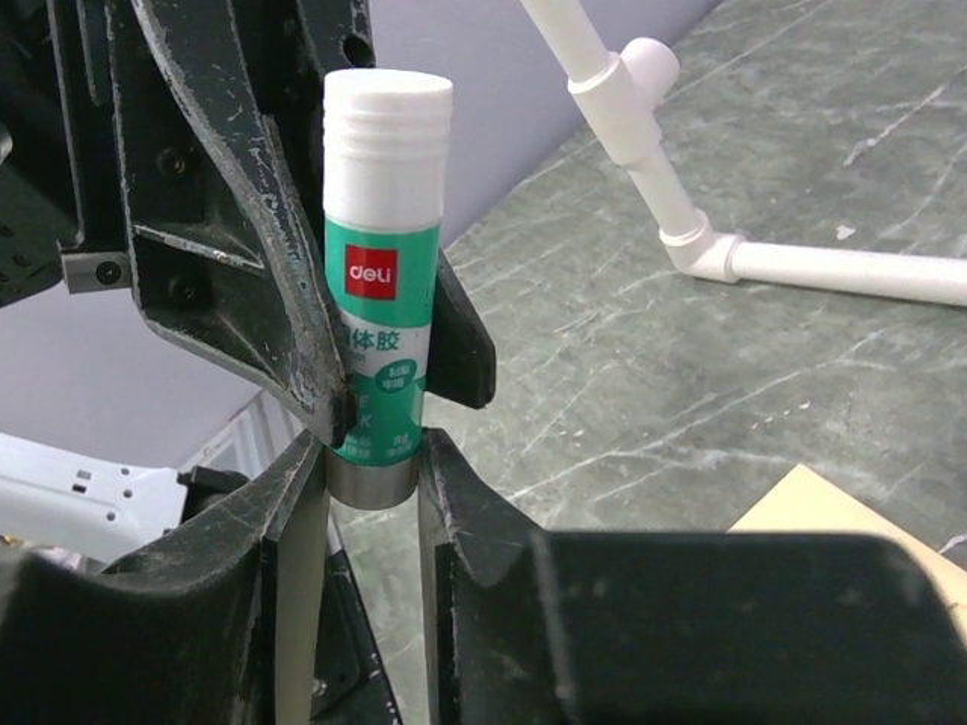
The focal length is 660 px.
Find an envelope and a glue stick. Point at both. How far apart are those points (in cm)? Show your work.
Envelope: pixel (803, 505), depth ≈ 35.6 cm
Glue stick: pixel (389, 106), depth ≈ 9.3 cm
Gap in the image plane ≈ 24.9 cm
Depth gap = 35.6 − 9.3 = 26.3 cm
Total distance = √(gap in the image plane² + depth gap²) = √(24.9² + 26.3²) = 36.2 cm
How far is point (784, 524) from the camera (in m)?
0.36
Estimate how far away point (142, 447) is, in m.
0.76
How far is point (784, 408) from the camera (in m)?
0.39
